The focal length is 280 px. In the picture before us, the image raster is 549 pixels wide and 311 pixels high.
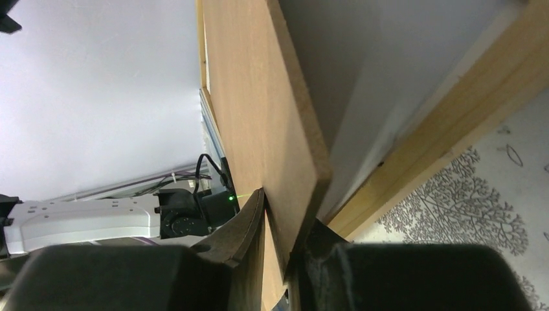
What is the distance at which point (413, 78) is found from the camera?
11.7 centimetres

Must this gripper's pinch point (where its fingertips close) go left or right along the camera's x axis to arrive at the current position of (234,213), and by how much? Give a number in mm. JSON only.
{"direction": "left", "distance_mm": 77}

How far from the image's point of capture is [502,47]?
0.078 meters

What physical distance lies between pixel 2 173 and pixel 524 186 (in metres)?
0.904

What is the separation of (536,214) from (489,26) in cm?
6.3

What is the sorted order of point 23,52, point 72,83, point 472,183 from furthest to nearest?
point 72,83 → point 23,52 → point 472,183

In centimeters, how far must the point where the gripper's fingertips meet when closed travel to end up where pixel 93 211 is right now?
40.3

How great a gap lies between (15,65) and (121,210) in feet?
1.095

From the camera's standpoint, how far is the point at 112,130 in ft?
2.211

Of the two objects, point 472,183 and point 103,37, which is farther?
point 103,37

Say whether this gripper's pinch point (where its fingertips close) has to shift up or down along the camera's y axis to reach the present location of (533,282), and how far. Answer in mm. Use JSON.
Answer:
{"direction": "down", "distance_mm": 25}

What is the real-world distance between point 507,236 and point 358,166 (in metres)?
0.072

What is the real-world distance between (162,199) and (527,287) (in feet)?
1.574

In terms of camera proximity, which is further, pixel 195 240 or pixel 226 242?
pixel 195 240

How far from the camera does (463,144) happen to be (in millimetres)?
101

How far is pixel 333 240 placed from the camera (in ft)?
0.255

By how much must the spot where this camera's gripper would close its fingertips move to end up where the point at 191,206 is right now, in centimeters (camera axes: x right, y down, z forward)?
(-14.7, 6.3, 33.2)

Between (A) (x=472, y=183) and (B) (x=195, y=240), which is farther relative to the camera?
(B) (x=195, y=240)

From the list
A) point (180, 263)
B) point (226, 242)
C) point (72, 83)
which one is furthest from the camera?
point (72, 83)

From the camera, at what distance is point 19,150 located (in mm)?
615

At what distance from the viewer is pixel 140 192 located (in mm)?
814

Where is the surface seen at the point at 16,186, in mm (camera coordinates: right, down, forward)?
(-645, 69, 684)

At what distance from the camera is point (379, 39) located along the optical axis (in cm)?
12.6

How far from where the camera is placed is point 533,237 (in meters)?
0.094

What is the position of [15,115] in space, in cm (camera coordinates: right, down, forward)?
(-52.5, -8.8, 55.6)

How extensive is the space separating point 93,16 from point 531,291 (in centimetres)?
63.6

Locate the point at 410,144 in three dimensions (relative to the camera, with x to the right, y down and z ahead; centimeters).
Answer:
(5.5, -0.6, 11.5)
